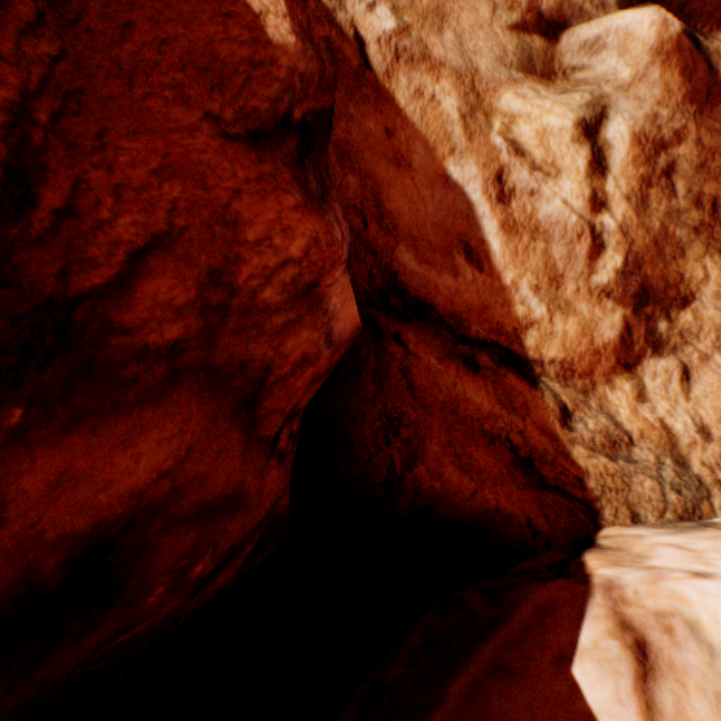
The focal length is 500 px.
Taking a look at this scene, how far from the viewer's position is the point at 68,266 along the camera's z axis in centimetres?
263

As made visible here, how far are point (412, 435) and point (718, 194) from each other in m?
5.82

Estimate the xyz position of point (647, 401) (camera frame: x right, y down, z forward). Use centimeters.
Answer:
(416, 63, 731)

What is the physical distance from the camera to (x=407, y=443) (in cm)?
610

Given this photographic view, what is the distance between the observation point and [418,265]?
682cm

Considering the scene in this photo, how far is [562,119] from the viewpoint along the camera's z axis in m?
7.23

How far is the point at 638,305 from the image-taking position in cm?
724

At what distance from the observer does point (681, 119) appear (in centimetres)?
733

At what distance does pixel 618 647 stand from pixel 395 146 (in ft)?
20.4

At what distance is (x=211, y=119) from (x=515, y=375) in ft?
15.9

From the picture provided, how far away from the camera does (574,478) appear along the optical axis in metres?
6.70

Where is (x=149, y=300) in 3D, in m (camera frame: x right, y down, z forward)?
(-1.22, -0.33, 2.86)

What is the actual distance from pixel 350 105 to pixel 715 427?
682 centimetres

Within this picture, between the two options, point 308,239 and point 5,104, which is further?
point 308,239

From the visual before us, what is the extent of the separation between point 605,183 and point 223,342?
623cm

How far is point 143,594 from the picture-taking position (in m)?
3.26

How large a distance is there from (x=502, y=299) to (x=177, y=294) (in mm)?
5008

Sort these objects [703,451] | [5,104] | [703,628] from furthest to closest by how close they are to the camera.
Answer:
[703,451] → [703,628] → [5,104]

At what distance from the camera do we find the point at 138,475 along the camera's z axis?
2.92 meters

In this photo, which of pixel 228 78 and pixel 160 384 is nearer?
pixel 160 384

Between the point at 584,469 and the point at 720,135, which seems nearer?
the point at 584,469

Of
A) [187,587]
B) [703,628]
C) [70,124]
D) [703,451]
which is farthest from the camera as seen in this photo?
[703,451]

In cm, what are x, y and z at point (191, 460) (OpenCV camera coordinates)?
(-113, 68, 322)
